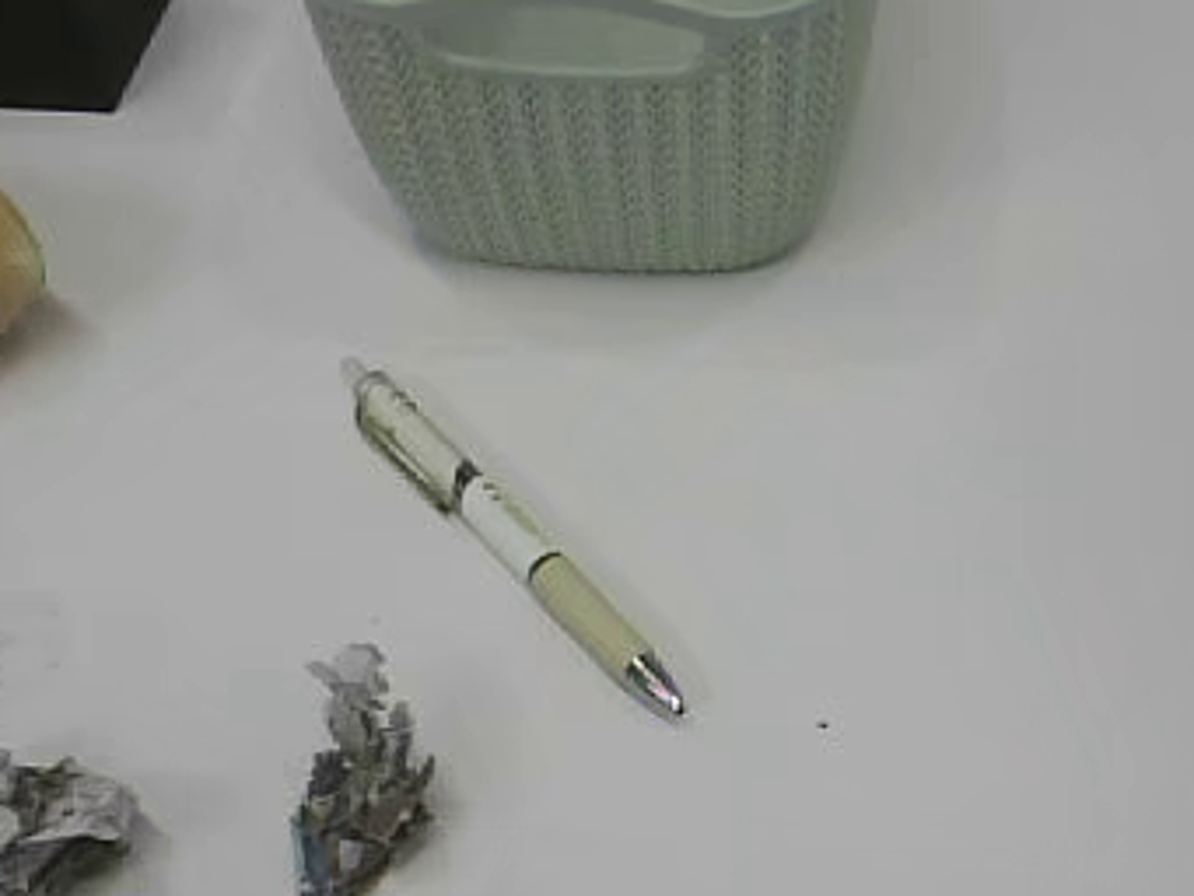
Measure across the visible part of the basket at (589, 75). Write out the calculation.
True span ≈ 13.5 cm
Edge pixels: (334, 78), (863, 78)
Apparent span = 863 − 334 = 529 px
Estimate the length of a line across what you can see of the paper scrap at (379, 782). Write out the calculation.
True span ≈ 2.4 cm
Edge pixels: (309, 777), (424, 786)
Apparent span = √((424 − 309)² + (786 − 777)²) = 115 px
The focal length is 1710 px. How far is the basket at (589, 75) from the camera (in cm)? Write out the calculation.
Depth = focal length × true span ÷ apparent span = 1710 × 13.5 ÷ 529 = 43.6 cm
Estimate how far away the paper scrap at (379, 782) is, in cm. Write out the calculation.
Depth = focal length × true span ÷ apparent span = 1710 × 2.4 ÷ 115 = 35.7 cm
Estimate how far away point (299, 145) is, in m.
0.525
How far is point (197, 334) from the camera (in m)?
0.475
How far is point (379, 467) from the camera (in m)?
0.445
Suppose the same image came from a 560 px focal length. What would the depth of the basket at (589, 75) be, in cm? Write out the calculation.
Depth = focal length × true span ÷ apparent span = 560 × 13.5 ÷ 529 = 14.3 cm
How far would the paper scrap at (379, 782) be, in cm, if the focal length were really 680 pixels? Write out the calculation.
Depth = focal length × true span ÷ apparent span = 680 × 2.4 ÷ 115 = 14.2 cm
